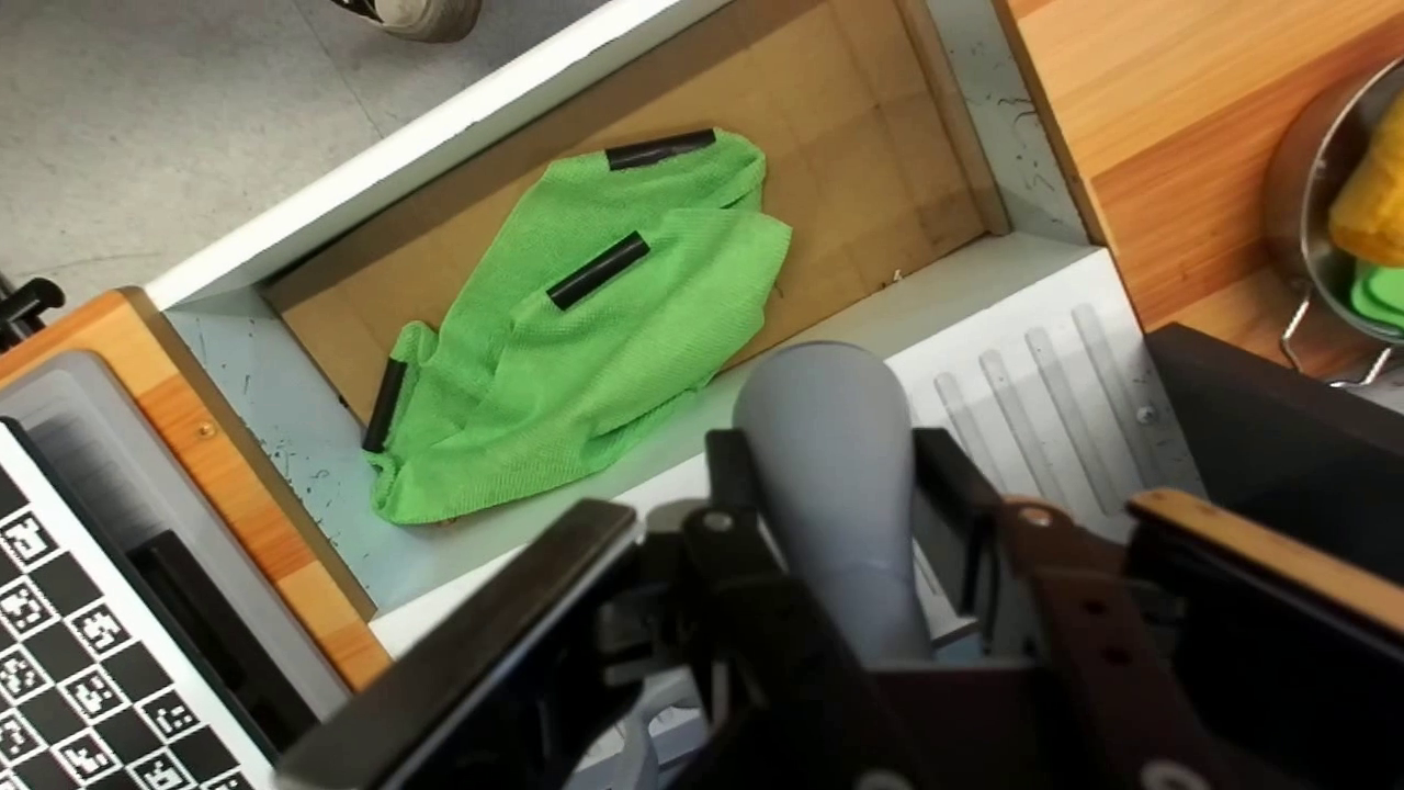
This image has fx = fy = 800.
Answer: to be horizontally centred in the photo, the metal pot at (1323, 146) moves left.
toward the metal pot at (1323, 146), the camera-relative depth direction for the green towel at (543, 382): closer
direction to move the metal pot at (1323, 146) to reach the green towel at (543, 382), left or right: left
